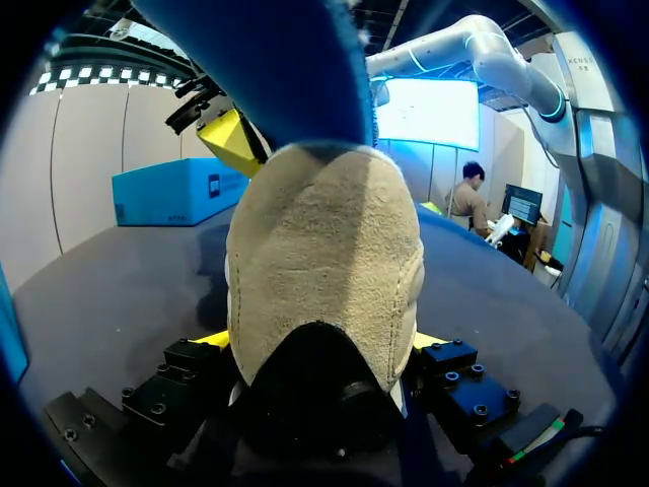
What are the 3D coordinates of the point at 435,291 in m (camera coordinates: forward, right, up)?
(0.207, 0.123, -0.047)

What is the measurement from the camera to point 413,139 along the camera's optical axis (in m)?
1.584

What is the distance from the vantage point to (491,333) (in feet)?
0.452

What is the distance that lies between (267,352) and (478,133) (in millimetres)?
1977

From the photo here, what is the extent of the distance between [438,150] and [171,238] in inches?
91.98

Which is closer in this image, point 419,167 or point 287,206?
point 287,206

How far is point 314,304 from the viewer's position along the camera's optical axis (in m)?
0.067

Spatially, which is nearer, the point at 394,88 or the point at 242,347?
the point at 242,347

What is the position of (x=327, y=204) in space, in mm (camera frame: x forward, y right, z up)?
(68, 1, 14)

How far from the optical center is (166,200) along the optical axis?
0.360m

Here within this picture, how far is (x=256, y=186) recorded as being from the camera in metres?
0.072

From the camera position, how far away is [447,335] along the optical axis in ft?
0.473

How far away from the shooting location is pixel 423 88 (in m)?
1.343

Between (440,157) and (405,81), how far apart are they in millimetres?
868

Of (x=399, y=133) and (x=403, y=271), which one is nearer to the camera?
(x=403, y=271)

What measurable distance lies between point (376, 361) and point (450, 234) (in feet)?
1.459

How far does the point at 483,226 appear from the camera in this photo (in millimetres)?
1376

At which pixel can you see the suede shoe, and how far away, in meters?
[325, 254], 0.068 meters
